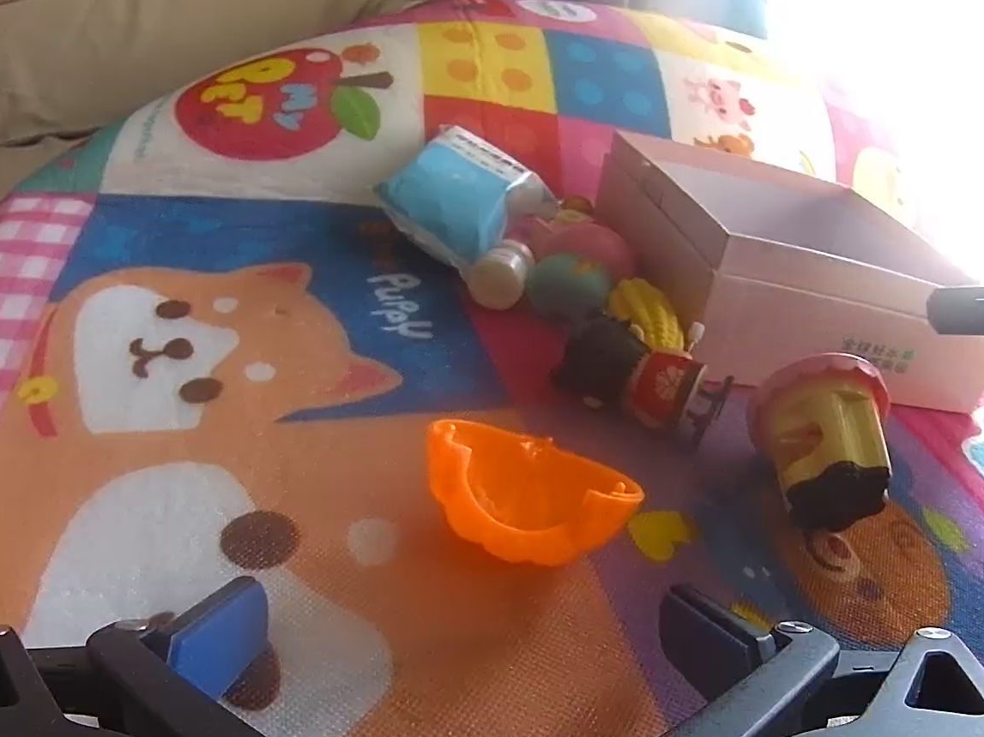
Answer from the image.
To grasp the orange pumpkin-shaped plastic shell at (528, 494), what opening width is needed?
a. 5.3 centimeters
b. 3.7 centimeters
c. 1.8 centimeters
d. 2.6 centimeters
b
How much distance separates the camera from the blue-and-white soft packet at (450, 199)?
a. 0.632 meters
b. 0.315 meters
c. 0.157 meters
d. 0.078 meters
b
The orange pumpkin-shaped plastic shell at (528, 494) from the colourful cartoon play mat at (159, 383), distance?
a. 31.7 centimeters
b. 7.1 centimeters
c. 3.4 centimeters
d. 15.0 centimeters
d
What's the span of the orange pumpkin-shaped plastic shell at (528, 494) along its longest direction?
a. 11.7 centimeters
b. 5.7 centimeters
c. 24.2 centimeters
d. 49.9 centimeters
b
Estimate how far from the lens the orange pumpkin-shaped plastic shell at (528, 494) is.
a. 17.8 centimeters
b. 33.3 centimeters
a
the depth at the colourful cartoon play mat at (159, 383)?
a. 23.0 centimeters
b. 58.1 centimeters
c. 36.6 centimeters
a
